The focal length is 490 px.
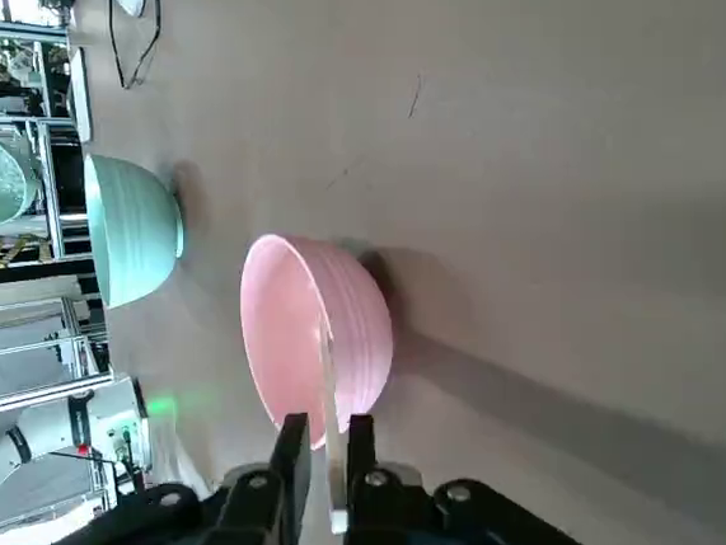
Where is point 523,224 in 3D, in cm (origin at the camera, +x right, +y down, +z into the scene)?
(6.5, -2.0, 19.9)

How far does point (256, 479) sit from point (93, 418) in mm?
1201

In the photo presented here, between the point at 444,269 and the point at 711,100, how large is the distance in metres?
0.127

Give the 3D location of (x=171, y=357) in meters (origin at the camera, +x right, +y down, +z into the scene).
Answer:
(-0.327, 0.145, 0.835)

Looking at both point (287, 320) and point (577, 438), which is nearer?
point (577, 438)

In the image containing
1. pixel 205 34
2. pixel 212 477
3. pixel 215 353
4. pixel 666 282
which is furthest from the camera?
pixel 212 477

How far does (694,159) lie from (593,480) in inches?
4.79

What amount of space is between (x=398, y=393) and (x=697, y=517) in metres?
0.155

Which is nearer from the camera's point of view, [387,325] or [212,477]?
[387,325]

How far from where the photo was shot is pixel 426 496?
0.111 meters

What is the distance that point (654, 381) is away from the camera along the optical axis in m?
0.164

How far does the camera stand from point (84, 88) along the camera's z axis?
1.286 m

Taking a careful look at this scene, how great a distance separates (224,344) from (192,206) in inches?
6.91

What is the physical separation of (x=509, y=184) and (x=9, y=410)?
125.2 centimetres

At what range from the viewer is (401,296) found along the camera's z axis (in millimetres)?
272

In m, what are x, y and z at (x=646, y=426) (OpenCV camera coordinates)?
(0.096, 0.052, 0.168)

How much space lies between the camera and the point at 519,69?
19.0 centimetres

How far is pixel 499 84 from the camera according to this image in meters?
0.199

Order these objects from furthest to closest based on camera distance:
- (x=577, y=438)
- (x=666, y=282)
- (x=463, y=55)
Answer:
1. (x=463, y=55)
2. (x=577, y=438)
3. (x=666, y=282)

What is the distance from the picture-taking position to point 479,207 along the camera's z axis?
0.710 feet

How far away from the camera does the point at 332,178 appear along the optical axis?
316mm

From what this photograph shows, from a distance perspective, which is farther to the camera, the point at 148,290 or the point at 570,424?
the point at 148,290

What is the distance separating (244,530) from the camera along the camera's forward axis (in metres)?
0.086
